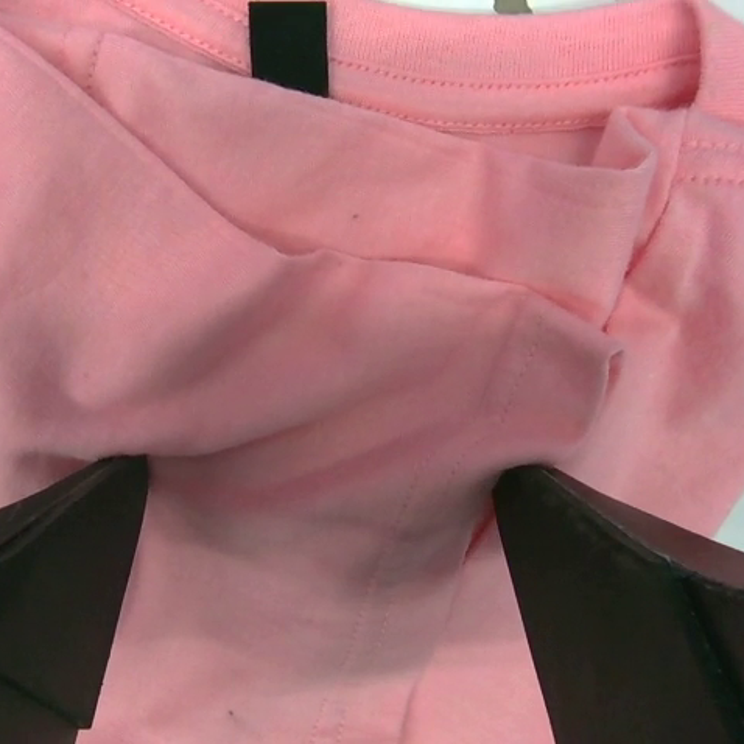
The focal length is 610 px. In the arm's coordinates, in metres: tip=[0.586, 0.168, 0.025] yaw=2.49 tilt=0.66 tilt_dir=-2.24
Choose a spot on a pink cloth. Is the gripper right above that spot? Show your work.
Pink cloth: at (100, 245)
Where the gripper would land: (316, 453)
Error right in the image ~ -0.045 m
Error up in the image ~ 0.050 m
Image right, in the arm's axes = (cos(yaw), sin(yaw)) = (cos(2.49), sin(2.49)) = (-0.795, 0.606)
Image up, in the arm's axes = (-sin(yaw), cos(yaw)) = (-0.606, -0.795)
Move = error right * image right + error up * image up = -0.045 * (-0.795, 0.606) + 0.050 * (-0.606, -0.795) = (0.005, -0.067) m
Goal = tip + move = (0.586, 0.168) + (0.005, -0.067) = (0.591, 0.101) m
Length of the move = sqrt(0.005**2 + (-0.067)**2) = 0.067 m
Lined up (within 0.02 m)? 0.067 >= 0.02, so no
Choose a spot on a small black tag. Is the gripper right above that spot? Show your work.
Small black tag: at (287, 28)
Where the gripper would land: (316, 453)
Error right in the image ~ -0.006 m
Error up in the image ~ 0.091 m
Image right, in the arm's axes = (cos(yaw), sin(yaw)) = (cos(2.49), sin(2.49)) = (-0.795, 0.606)
Image up, in the arm's axes = (-sin(yaw), cos(yaw)) = (-0.606, -0.795)
Move = error right * image right + error up * image up = -0.006 * (-0.795, 0.606) + 0.091 * (-0.606, -0.795) = (-0.050, -0.076) m
Goal = tip + move = (0.586, 0.168) + (-0.050, -0.076) = (0.536, 0.092) m
Length of the move = sqrt((-0.050)**2 + (-0.076)**2) = 0.091 m
Lined up (within 0.02 m)? 0.091 >= 0.02, so no
